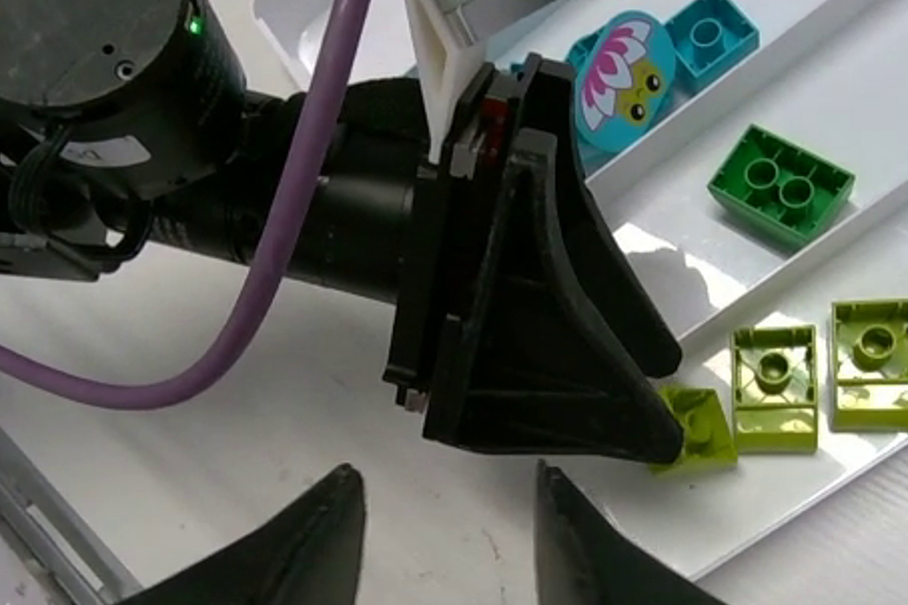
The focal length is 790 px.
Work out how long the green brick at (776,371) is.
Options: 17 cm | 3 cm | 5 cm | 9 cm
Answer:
5 cm
